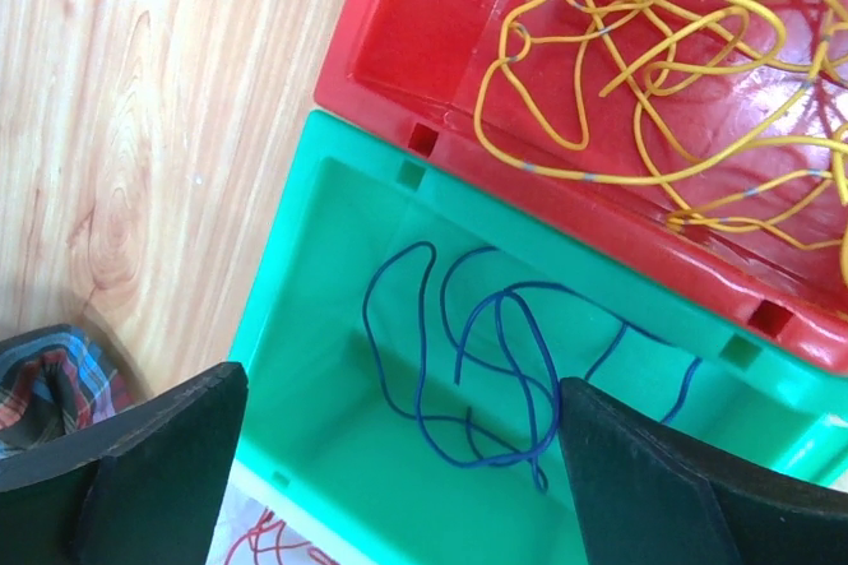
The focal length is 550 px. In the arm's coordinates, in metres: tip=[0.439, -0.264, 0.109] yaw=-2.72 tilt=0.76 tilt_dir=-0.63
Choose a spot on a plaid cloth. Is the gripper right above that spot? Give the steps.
Plaid cloth: at (24, 388)
Where the gripper would land: (489, 315)
Gap right in the picture ≈ -0.267 m
Gap up in the picture ≈ -0.069 m
Picture right, in the arm's axes = (cos(yaw), sin(yaw)) = (cos(-2.72), sin(-2.72)) = (-0.912, -0.409)
Picture up, in the arm's axes = (-sin(yaw), cos(yaw)) = (0.409, -0.912)
Move = gap right * picture right + gap up * picture up = -0.267 * (-0.912, -0.409) + (-0.069) * (0.409, -0.912) = (0.215, 0.172) m
Goal = tip + move = (0.439, -0.264) + (0.215, 0.172) = (0.654, -0.092) m
Distance to move = sqrt(0.215^2 + 0.172^2) = 0.275 m
Lined up (within 0.02 m)? 0.275 >= 0.02, so no
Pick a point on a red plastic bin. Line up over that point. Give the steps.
Red plastic bin: at (412, 51)
Where the gripper would land: (489, 315)
Gap right in the picture ≈ -0.010 m
Gap up in the picture ≈ 0.089 m
Picture right, in the arm's axes = (cos(yaw), sin(yaw)) = (cos(-2.72), sin(-2.72)) = (-0.912, -0.409)
Picture up, in the arm's axes = (-sin(yaw), cos(yaw)) = (0.409, -0.912)
Move = gap right * picture right + gap up * picture up = -0.010 * (-0.912, -0.409) + 0.089 * (0.409, -0.912) = (0.046, -0.077) m
Goal = tip + move = (0.439, -0.264) + (0.046, -0.077) = (0.485, -0.341) m
Distance to move = sqrt(0.046^2 + (-0.077)^2) = 0.090 m
Lined up before the move (within 0.02 m)? 0.090 >= 0.02, so no
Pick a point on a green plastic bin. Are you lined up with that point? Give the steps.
Green plastic bin: at (472, 536)
Where the gripper would land: (489, 315)
Gap right in the picture ≈ 0.012 m, after correcting for the viewing angle (in raw pixels, the point is left of the landing spot)
Gap up in the picture ≈ -0.068 m
Picture right, in the arm's axes = (cos(yaw), sin(yaw)) = (cos(-2.72), sin(-2.72)) = (-0.912, -0.409)
Picture up, in the arm's axes = (-sin(yaw), cos(yaw)) = (0.409, -0.912)
Move = gap right * picture right + gap up * picture up = 0.012 * (-0.912, -0.409) + (-0.068) * (0.409, -0.912) = (-0.039, 0.057) m
Goal = tip + move = (0.439, -0.264) + (-0.039, 0.057) = (0.400, -0.207) m
Distance to move = sqrt((-0.039)^2 + 0.057^2) = 0.069 m
Lined up (within 0.02 m)? 0.069 >= 0.02, so no
